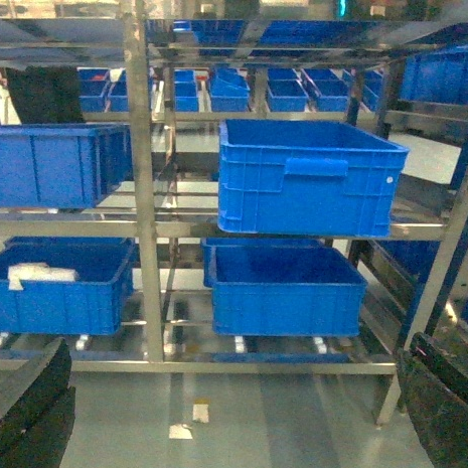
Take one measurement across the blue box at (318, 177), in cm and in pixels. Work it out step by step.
Physical size ≈ 30.8 cm
Edge pixels: (220, 175), (396, 179)
Apparent size = √((396 − 220)² + (179 − 175)²) = 176 px
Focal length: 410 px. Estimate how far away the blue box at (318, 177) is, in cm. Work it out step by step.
Distance from the camera = focal length × physical size / apparent size = 410 × 30.8 / 176 = 71.8 cm
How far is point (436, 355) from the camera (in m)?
0.09
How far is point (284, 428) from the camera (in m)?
1.20
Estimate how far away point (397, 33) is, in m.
0.81
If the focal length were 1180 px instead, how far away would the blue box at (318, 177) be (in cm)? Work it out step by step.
Distance from the camera = focal length × physical size / apparent size = 1180 × 30.8 / 176 = 206.5 cm
